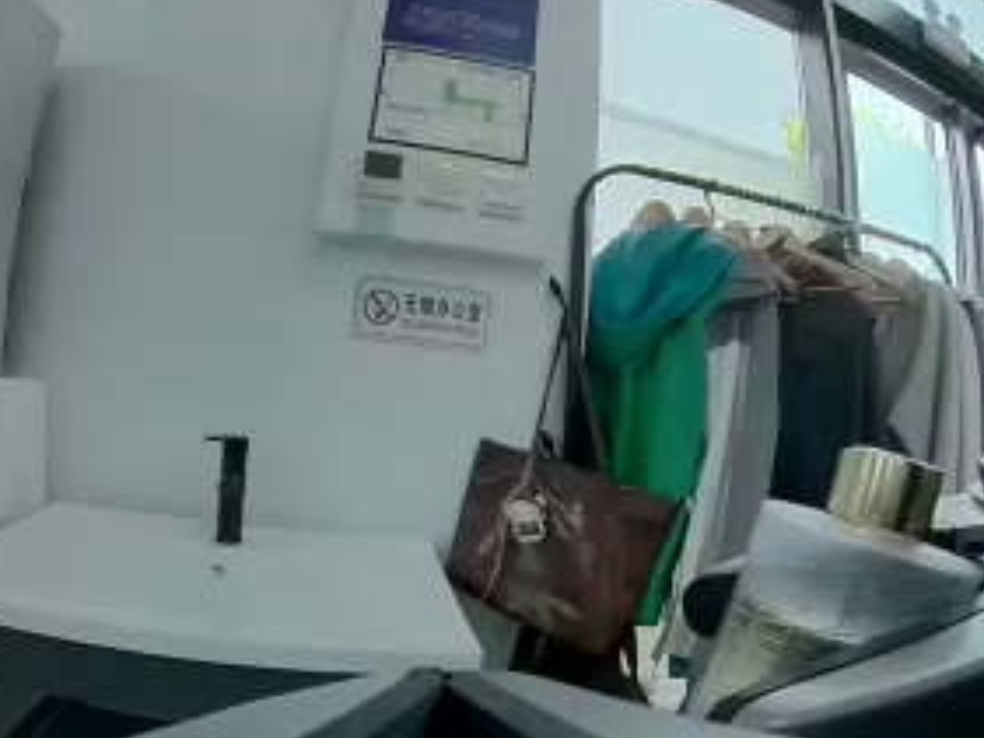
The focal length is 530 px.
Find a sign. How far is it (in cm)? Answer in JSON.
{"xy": [435, 316], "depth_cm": 95.5}
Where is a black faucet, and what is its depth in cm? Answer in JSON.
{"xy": [232, 445], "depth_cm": 81.1}
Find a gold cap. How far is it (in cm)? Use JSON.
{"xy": [880, 487], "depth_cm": 11.3}
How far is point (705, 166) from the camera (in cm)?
135.3
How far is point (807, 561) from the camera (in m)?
0.113
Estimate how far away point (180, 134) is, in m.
0.873
